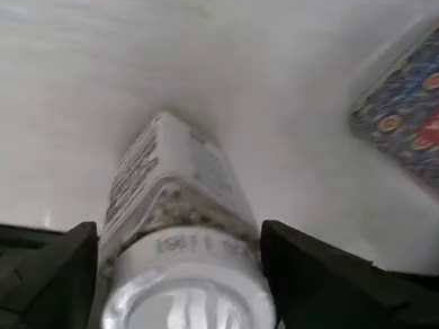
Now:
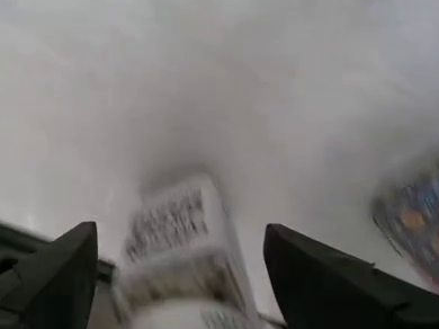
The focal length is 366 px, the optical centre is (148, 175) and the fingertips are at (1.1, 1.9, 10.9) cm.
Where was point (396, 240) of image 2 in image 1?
[377, 148]
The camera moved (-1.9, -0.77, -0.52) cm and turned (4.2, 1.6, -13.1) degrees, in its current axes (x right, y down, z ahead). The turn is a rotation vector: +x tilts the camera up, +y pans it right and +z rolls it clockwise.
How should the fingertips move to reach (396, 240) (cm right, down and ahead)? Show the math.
Match in image 1: (377, 148)
Lens distortion: small
With the camera's turn undone = (377, 148) rotated by (-4.2, -1.6, 13.1) degrees = (361, 226)
Parallax in x = 361 − 396 = -35 px
Pixels from centre = 361 − 148 = 213 px
Depth = (focal length × move right − pixels from centre × move ahead) / parallax = (366 × (-1.9) − 213 × (-0.52)) / (-35) = (-695.4 − (-110.76)) / (-35) = -584.64 / (-35) = 16.7 cm
Right of the camera ≈ 11.5 cm
Down from the camera ≈ 3.0 cm
From the fingertips = (right, down, depth) − fingertips = (11.5, 3.0, 16.7) − (1.1, 1.9, 10.9) = (10.4, 1.1, 5.8) cm
If I closed now, would that point be between the fingertips? no
